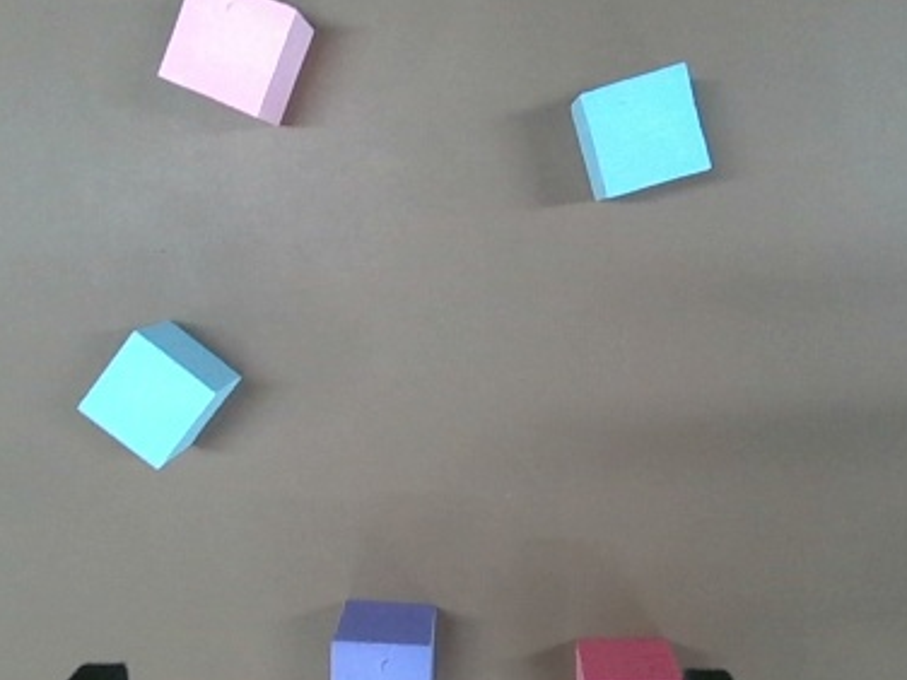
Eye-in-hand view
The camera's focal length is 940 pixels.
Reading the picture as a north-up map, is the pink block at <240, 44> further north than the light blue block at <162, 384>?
yes

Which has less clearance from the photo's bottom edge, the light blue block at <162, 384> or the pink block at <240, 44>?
the light blue block

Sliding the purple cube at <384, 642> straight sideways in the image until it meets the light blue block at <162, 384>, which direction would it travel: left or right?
left

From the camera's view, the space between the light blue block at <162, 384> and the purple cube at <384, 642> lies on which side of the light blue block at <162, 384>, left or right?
right

